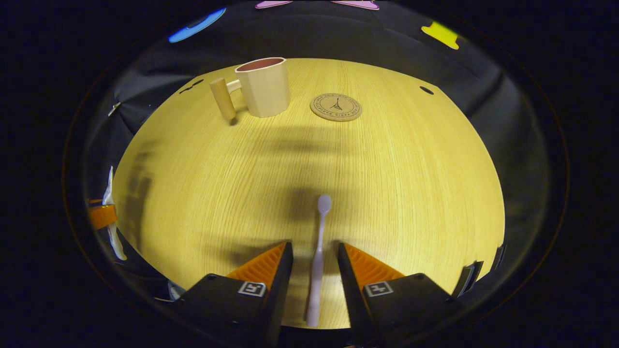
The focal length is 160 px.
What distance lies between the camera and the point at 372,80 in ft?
0.982

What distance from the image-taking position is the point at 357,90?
0.270 m

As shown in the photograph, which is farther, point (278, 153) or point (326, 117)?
point (326, 117)

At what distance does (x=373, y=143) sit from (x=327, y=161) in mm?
77

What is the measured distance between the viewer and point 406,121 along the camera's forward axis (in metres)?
0.230

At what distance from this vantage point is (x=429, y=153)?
0.198m

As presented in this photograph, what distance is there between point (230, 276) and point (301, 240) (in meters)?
0.086

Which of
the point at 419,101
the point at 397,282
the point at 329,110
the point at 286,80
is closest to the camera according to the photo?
the point at 397,282

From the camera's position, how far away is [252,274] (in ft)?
0.275

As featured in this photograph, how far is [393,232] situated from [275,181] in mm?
155

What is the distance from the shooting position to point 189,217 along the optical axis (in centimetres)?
15.8

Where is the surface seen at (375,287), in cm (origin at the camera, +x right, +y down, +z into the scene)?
(3.6, 6.9, 6.1)

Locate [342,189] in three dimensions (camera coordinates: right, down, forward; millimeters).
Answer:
(37, 14, 174)

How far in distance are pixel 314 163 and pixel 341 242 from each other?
110mm

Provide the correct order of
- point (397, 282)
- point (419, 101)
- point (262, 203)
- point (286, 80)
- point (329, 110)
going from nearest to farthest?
point (397, 282) → point (262, 203) → point (286, 80) → point (329, 110) → point (419, 101)

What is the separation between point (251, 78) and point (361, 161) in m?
0.192

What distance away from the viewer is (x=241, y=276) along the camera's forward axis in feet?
0.258

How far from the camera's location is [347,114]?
229mm

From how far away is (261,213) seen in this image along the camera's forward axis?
16.3 centimetres

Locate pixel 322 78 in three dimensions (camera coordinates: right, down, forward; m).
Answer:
(0.030, -0.269, 0.293)

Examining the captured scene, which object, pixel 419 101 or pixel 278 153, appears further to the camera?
pixel 419 101

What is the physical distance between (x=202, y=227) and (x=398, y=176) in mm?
264
